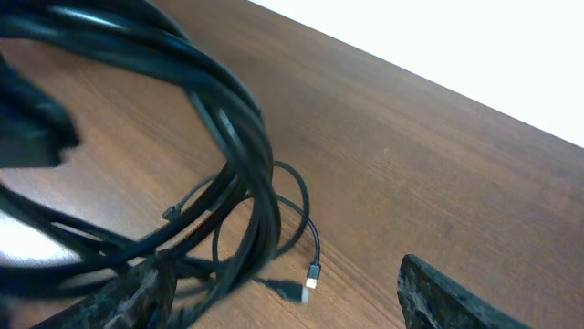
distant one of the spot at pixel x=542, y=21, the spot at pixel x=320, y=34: The spot at pixel x=320, y=34.
